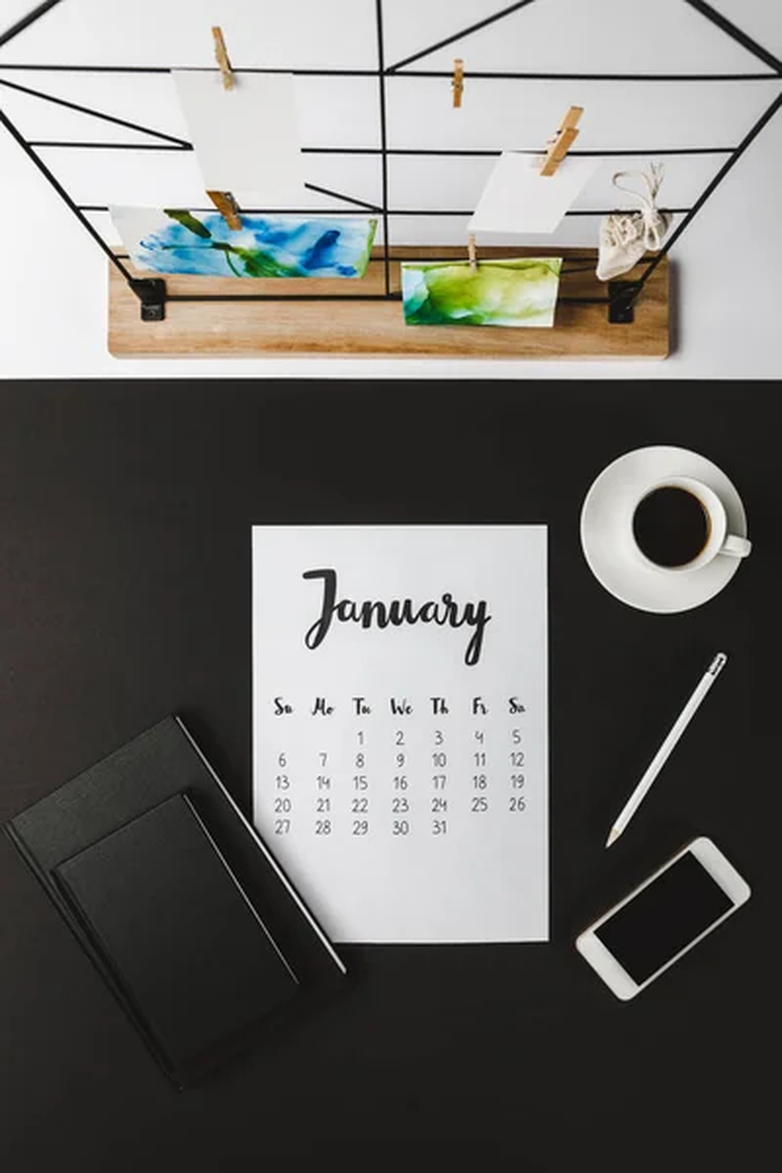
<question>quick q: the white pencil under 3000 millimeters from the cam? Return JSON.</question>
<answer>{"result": true}</answer>
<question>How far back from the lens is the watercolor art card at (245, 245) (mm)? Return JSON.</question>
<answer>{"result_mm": 985}</answer>
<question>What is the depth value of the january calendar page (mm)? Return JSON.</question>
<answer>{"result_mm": 1058}</answer>
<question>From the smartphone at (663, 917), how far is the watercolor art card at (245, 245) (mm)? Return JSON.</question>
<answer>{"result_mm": 546}</answer>
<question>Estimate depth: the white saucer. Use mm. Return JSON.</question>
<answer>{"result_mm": 1053}</answer>
